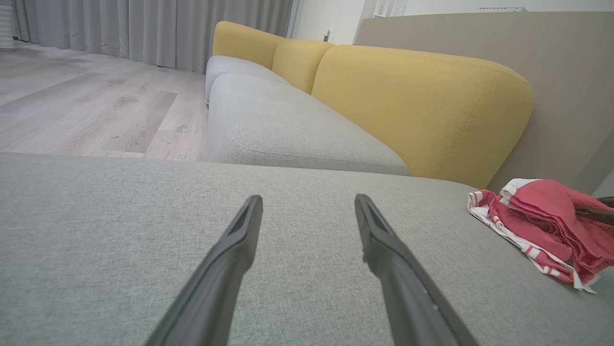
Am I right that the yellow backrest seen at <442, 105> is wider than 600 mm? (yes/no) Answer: No
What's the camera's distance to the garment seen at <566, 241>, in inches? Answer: Looks like 11.6 in.
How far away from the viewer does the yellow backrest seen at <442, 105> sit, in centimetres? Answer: It's about 68.4 cm away.
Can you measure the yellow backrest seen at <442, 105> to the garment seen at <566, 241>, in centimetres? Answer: Roughly 50.0 cm.
